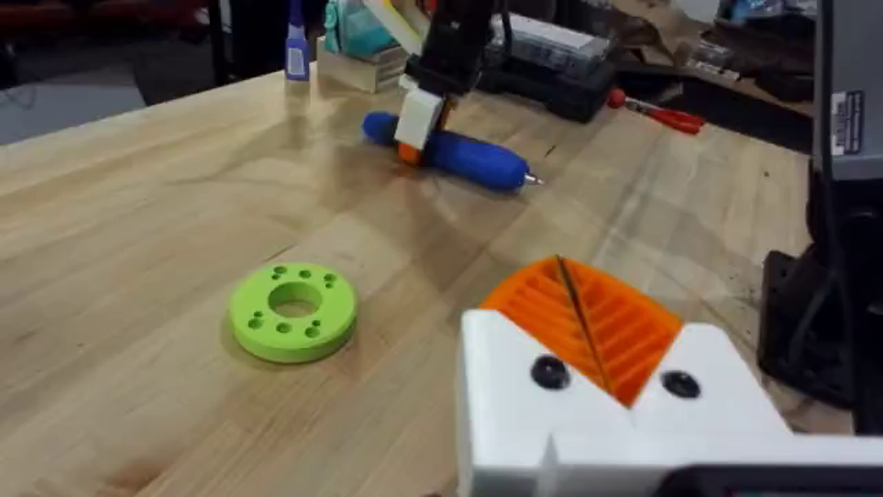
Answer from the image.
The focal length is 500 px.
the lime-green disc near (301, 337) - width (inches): 3
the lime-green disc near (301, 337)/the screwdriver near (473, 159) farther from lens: screwdriver
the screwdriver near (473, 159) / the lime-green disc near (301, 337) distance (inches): 12
